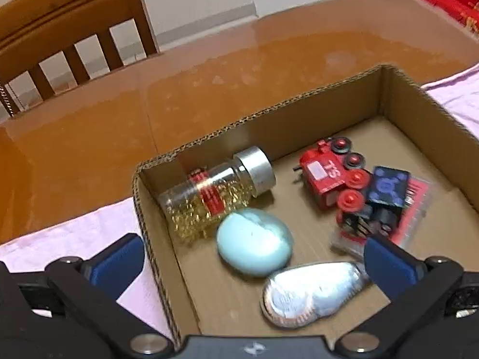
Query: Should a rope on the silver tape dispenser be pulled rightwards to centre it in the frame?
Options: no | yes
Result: no
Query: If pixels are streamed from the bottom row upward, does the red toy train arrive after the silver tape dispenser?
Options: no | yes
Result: yes
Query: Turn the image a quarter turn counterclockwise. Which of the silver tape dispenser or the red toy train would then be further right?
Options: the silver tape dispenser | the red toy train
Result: the silver tape dispenser
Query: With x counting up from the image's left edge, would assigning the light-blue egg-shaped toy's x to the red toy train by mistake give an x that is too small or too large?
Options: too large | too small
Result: too small
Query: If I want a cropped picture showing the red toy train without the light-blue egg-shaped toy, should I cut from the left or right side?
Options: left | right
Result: left
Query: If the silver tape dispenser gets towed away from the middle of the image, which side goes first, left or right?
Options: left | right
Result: right
